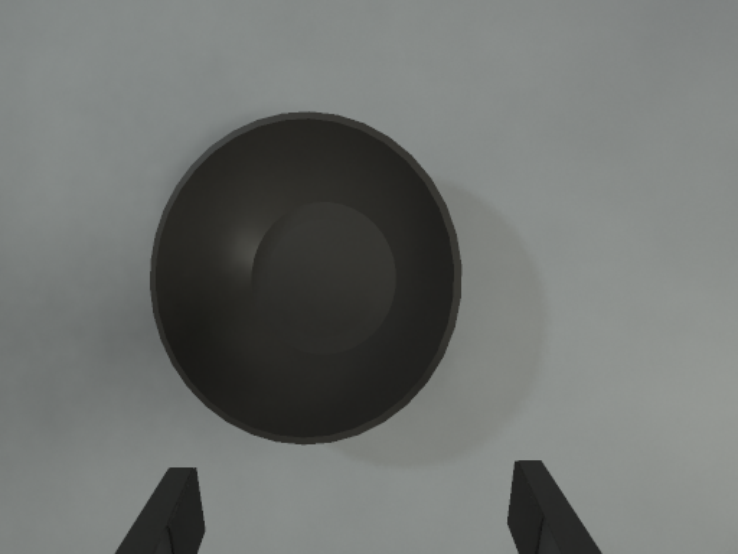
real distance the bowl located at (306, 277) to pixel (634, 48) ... 18.1 centimeters
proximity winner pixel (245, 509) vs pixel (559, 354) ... Pixel (559, 354)
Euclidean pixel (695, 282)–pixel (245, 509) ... 24.1 centimeters
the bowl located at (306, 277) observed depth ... 23.4 centimeters
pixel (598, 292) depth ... 20.6 centimeters
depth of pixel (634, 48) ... 20.4 centimeters
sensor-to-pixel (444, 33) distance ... 22.3 centimeters
